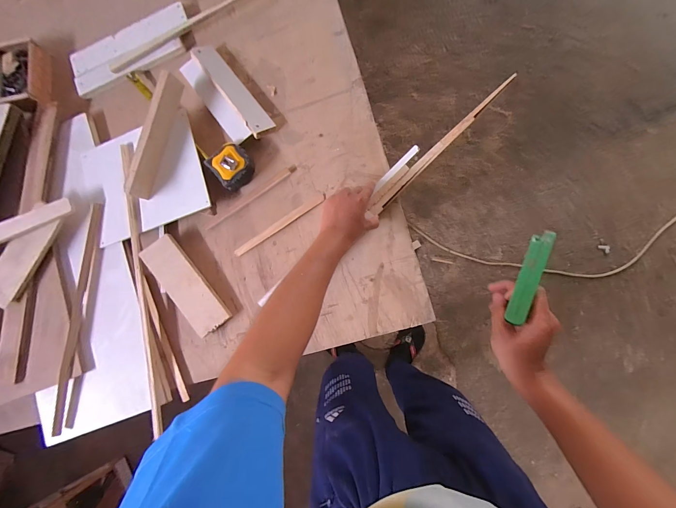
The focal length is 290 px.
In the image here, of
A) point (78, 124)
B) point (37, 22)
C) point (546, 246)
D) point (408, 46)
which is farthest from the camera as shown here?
point (408, 46)

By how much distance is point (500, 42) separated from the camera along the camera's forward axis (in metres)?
1.249

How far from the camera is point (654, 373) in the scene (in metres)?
1.115

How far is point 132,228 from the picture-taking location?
609 millimetres

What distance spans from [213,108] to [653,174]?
1.601 meters

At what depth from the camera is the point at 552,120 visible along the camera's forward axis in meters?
1.212

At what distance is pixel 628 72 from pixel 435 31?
2.671 feet

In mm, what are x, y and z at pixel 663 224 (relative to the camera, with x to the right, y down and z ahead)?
(1264, -114, 1144)

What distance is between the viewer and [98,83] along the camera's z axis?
686 mm

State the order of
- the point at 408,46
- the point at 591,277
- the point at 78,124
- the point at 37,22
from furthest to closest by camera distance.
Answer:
the point at 408,46 → the point at 591,277 → the point at 37,22 → the point at 78,124

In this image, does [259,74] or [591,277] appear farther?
[591,277]

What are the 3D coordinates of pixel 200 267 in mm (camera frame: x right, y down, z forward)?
(-283, 28, 604)

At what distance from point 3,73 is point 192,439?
3.244 feet

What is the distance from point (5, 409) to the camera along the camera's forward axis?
609mm

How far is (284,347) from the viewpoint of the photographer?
1.099 feet

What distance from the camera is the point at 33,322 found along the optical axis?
24.65 inches

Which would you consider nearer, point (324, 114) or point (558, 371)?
point (324, 114)

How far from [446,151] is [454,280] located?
0.550 metres

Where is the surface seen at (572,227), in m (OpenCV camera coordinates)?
(0.957, -0.108, 1.200)

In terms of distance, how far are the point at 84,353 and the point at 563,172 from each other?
1655 mm

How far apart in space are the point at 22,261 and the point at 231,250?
448mm

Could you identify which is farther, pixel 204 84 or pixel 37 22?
pixel 37 22

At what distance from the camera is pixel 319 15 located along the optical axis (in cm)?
63.1
